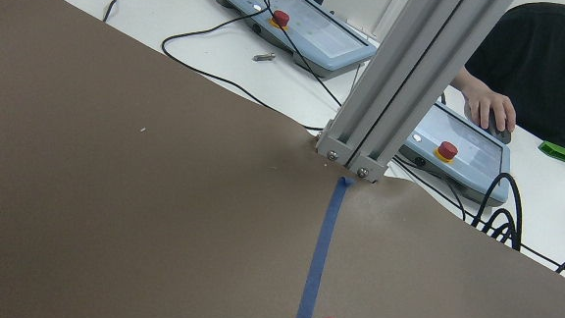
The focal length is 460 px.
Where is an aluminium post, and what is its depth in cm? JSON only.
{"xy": [412, 82], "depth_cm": 37.1}
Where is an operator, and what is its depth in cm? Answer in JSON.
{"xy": [554, 52], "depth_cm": 114.2}
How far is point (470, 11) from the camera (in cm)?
33.2
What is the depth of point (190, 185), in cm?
33.1
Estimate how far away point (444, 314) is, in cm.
36.2
